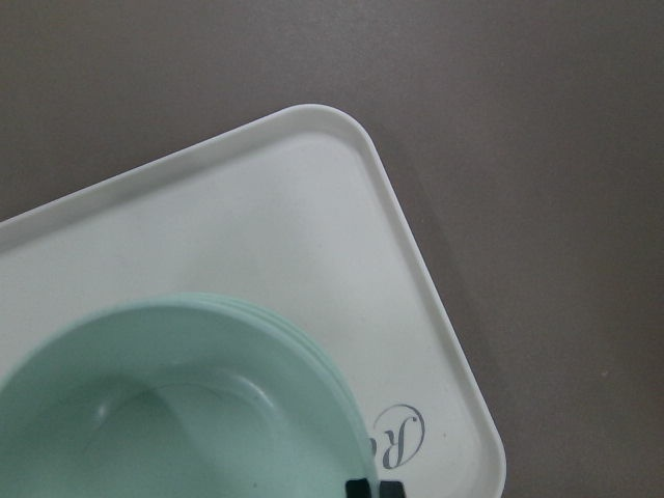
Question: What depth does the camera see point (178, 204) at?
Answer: About 25.1 cm

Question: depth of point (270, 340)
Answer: About 20.2 cm

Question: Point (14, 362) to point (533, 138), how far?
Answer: About 29.2 cm

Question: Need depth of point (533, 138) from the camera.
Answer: About 25.2 cm

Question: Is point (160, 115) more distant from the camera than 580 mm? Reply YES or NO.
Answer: NO

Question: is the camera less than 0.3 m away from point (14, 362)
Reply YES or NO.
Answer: YES

